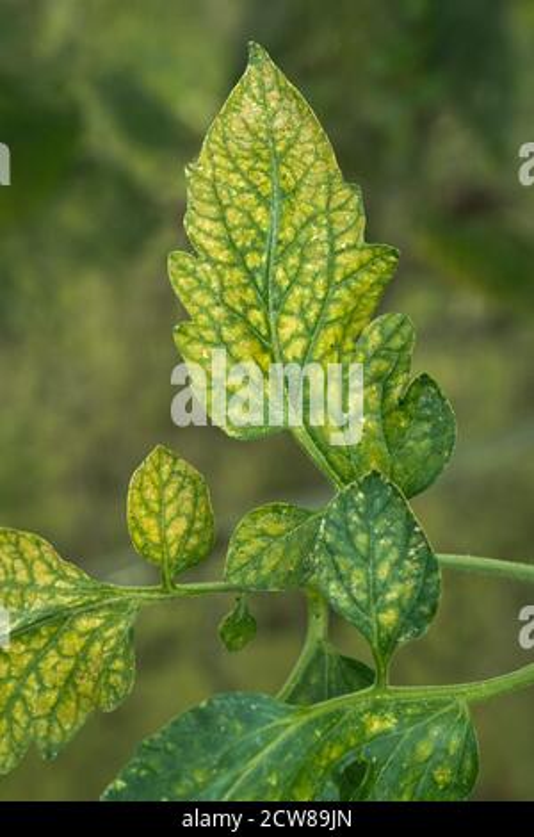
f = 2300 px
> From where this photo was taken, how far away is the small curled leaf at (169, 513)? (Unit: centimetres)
42.4 cm
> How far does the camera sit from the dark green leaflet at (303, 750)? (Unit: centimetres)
39.9 cm
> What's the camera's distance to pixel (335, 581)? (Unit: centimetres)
40.6 cm
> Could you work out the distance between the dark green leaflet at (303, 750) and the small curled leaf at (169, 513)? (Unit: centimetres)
5.3 cm
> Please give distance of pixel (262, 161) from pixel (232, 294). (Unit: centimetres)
2.5 cm
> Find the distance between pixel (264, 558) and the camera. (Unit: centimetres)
41.5 cm
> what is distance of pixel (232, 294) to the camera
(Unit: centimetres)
41.9 cm
